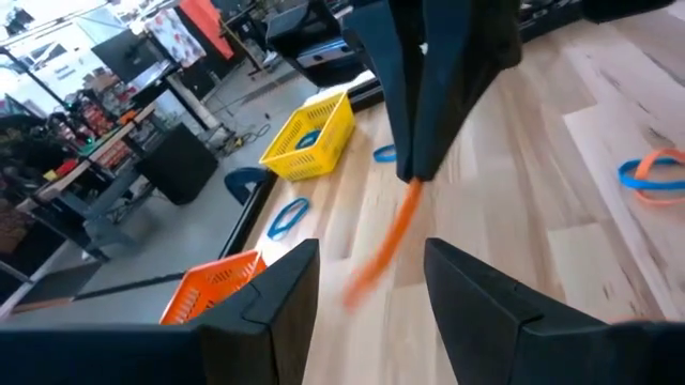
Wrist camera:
Q: lateral delta fingertips to the yellow basket near x=307, y=162
I need it in centimeters.
A: Left by 6.5 cm.
Q: How far to go forward till I'm level with the orange basket near x=217, y=278? I need it in centimeters.
A: ~23.4 cm.
Q: From the gripper's perspective, how far above or below its aim is the orange basket near x=217, y=278? I need it in centimeters.
A: Down by 16.4 cm.
Q: Tell me whether the orange basket near x=217, y=278 sits left of the fingers.
A: Yes.
